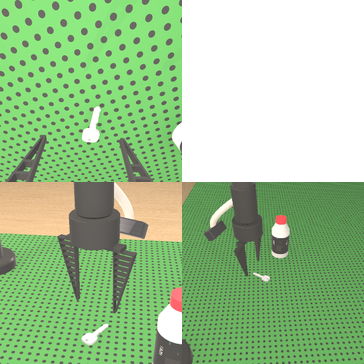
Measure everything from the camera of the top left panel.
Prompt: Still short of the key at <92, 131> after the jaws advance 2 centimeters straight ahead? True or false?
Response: true

